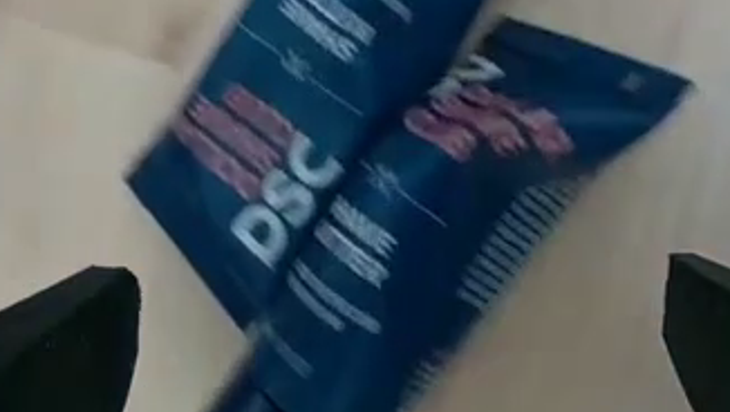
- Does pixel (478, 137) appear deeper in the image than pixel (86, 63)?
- Nope.
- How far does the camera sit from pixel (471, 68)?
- 13.0 cm.
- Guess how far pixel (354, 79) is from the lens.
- 12.5 cm.
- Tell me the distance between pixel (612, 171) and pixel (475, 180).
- 4.1 cm.
